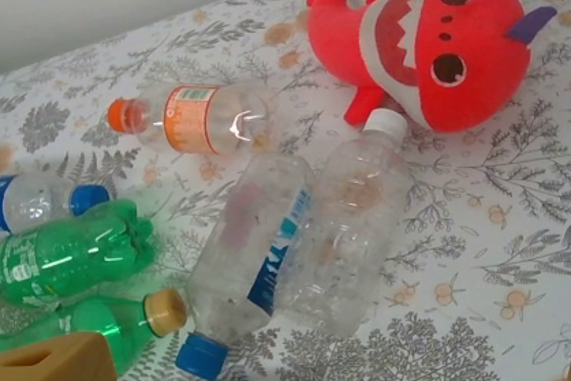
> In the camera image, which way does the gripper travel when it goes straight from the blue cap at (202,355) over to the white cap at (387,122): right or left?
Right.
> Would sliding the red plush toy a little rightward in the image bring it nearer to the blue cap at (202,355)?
No.
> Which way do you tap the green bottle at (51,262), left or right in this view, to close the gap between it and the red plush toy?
Right.
